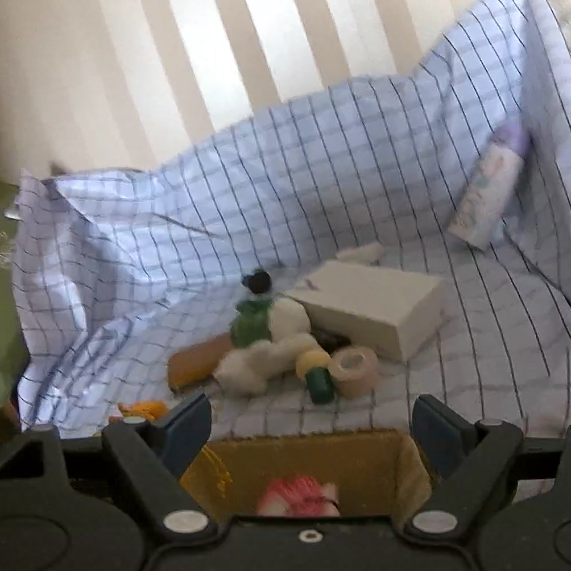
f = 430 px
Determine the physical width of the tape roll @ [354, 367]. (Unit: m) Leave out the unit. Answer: 0.045
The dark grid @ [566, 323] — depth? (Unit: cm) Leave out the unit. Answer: 35.3
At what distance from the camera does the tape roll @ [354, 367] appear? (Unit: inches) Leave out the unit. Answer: 16.2
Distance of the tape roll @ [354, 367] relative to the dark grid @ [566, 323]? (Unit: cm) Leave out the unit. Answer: 21.2
